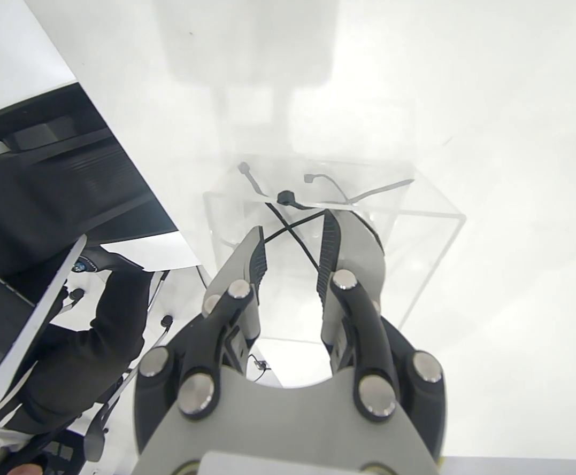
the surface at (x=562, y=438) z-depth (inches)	12
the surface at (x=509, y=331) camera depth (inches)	7
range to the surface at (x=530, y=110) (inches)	4
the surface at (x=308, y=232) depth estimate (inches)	6
